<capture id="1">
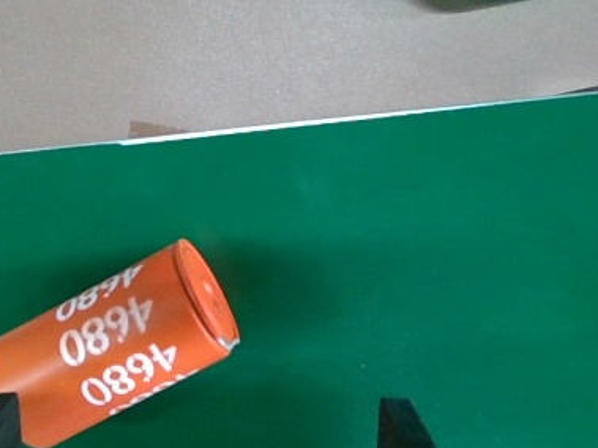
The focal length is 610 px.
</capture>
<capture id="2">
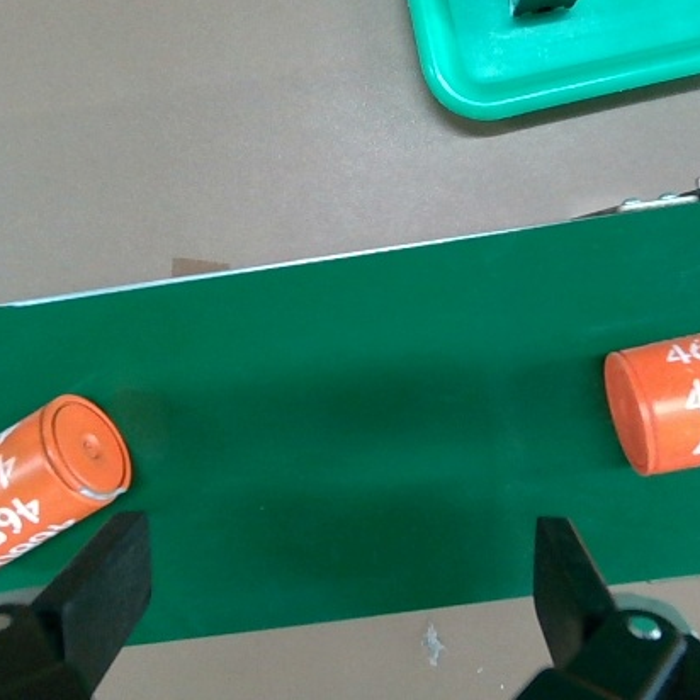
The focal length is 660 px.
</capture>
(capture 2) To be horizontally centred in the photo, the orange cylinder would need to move right.
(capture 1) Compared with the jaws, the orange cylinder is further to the left in the image.
